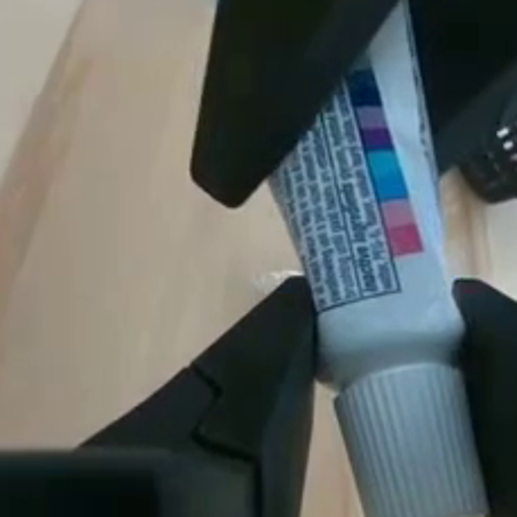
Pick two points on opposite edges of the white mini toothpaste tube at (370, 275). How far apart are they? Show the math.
Real size ≈ 1.7 cm
Edges: (310, 286), (443, 262)
Apparent size = sqrt((443 - 310)^2 + (286 - 262)^2) = 135 px
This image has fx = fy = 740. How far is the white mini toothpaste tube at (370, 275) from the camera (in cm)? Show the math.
Distance = focal length * real size / apparent size = 740 * 1.7 / 135 = 9.3 cm
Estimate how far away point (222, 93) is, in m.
0.11
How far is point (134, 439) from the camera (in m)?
0.06
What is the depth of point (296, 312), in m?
0.09
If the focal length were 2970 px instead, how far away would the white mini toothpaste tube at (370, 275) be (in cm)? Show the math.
Distance = focal length * real size / apparent size = 2970 * 1.7 / 135 = 37.4 cm
